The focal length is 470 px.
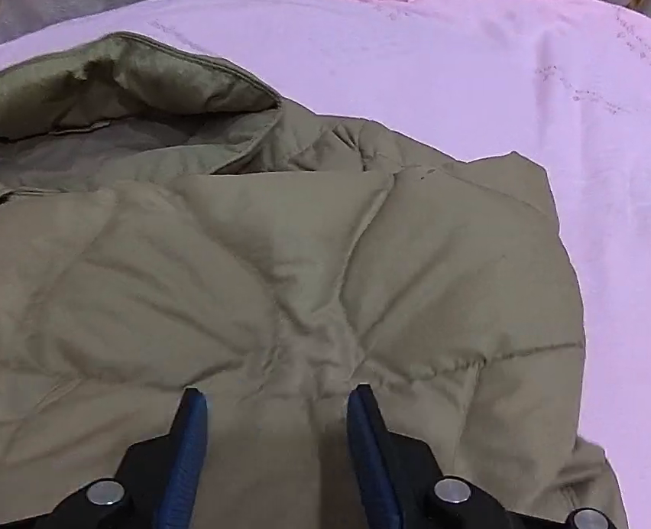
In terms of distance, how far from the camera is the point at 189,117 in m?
0.248

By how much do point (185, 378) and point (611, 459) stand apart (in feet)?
0.495

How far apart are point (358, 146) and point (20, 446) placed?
19.4 centimetres

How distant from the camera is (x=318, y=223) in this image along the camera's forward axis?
18.2 centimetres

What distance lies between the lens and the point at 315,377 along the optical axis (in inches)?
5.30

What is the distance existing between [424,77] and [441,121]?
6.1cm

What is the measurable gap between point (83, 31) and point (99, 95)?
0.236 metres

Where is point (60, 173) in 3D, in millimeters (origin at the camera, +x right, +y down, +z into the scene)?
(-142, -51, 225)

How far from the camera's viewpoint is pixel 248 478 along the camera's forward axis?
111 mm

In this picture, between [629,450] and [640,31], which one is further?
[640,31]

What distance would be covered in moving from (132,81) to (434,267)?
187mm

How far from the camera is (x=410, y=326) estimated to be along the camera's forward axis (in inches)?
5.88

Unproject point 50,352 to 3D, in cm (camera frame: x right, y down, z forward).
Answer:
(-8.8, 2.8, 13.3)

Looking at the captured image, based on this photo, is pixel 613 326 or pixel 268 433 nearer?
pixel 268 433

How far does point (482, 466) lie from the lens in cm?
11.5

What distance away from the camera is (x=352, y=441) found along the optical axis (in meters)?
0.104

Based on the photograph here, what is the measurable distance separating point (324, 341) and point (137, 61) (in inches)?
7.10

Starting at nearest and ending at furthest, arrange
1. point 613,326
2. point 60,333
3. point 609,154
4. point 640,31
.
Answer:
point 60,333, point 613,326, point 609,154, point 640,31

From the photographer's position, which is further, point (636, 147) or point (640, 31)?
point (640, 31)

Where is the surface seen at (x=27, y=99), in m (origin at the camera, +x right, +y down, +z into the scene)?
(-0.177, -0.103, 0.234)

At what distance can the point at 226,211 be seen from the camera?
0.178 meters

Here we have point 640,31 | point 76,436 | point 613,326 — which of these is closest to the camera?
point 76,436

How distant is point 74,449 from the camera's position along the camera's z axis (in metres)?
0.108
